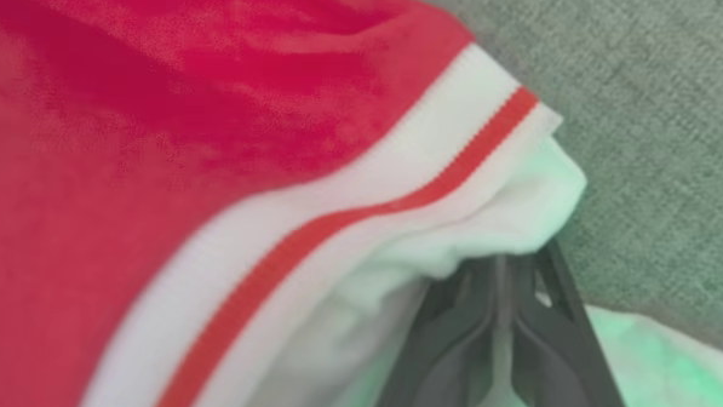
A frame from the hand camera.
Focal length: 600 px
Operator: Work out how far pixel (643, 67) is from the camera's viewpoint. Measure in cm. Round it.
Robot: 9 cm.
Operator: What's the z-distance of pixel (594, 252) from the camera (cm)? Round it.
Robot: 10 cm.
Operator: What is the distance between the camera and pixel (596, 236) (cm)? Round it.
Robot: 10 cm.
